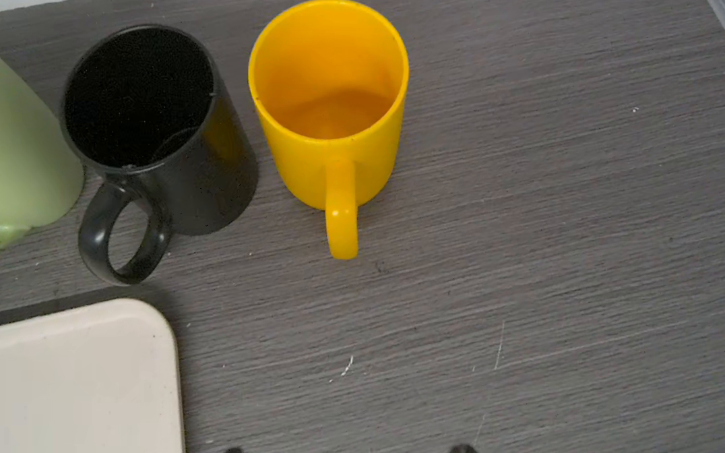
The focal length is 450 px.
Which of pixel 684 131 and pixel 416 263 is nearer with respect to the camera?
pixel 416 263

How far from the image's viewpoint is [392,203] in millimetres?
309

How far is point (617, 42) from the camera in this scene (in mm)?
353

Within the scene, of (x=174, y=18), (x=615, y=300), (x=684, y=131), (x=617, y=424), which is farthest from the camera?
(x=174, y=18)

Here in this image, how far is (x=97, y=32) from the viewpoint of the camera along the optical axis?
351 millimetres

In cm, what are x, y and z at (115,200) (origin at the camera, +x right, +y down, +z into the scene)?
(-12.4, -1.2, 22.3)

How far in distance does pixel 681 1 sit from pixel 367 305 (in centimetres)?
34.1

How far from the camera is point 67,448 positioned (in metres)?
0.258

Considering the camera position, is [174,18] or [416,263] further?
[174,18]

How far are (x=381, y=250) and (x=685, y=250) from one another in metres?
0.198

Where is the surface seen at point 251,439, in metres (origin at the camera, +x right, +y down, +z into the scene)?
(-0.064, 0.114, 0.263)

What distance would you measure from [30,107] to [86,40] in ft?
0.440

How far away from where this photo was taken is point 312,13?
23.7cm

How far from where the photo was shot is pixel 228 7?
0.358 meters

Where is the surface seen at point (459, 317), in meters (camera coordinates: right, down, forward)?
(0.059, 0.053, 0.286)

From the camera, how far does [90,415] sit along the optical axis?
263 millimetres

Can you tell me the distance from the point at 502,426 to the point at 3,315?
31.5cm

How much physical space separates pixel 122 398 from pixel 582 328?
0.279 m

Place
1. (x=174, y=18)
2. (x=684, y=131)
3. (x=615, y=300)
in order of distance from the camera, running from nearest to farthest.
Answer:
(x=615, y=300), (x=684, y=131), (x=174, y=18)

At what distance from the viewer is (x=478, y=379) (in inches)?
10.84

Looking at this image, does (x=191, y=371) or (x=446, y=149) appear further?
(x=446, y=149)

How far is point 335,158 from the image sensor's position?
8.75 inches
